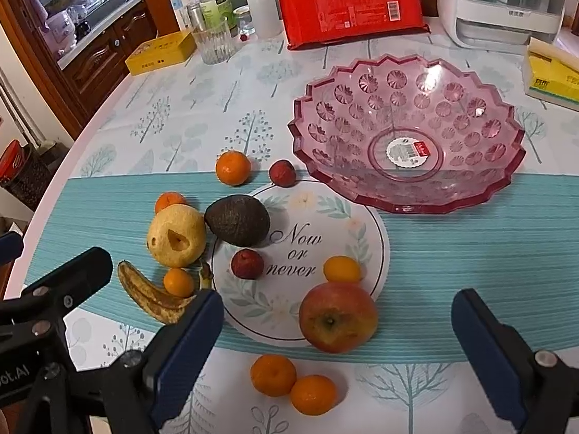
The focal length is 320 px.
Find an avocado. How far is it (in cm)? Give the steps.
Pixel: (238, 220)
Edge pixels: (237, 195), (237, 246)
Size in pixels = 246 - 195 = 51 px
True size ≈ 5.4 cm
Depth = focal length × true size / size in pixels = 320 × 5.4 / 51 = 33.9 cm
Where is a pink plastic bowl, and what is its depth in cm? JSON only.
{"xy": [407, 135], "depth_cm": 42.2}
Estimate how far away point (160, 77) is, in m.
0.618
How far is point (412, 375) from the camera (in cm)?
25.6
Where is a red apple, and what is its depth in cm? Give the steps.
Pixel: (337, 314)
Edge pixels: (298, 316), (378, 319)
Size in pixels = √((378 - 298)² + (319 - 316)²) = 80 px
True size ≈ 6.6 cm
Depth = focal length × true size / size in pixels = 320 × 6.6 / 80 = 26.4 cm
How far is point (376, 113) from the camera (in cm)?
43.4
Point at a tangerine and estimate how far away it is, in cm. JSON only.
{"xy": [271, 373], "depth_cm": 24.0}
